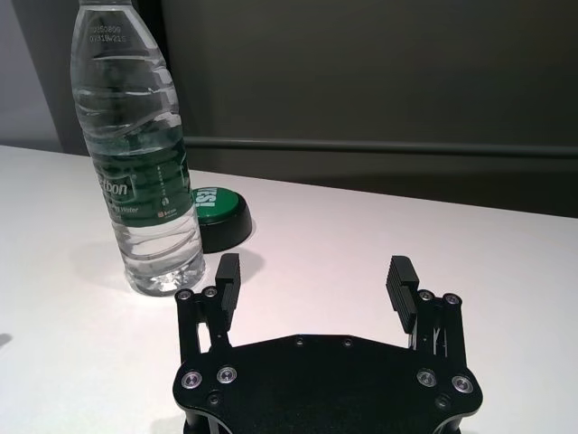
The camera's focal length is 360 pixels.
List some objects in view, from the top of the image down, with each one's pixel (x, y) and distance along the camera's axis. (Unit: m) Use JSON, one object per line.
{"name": "clear plastic water bottle", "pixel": [125, 96], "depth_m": 0.209}
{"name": "green black push button", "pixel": [225, 221], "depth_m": 0.337}

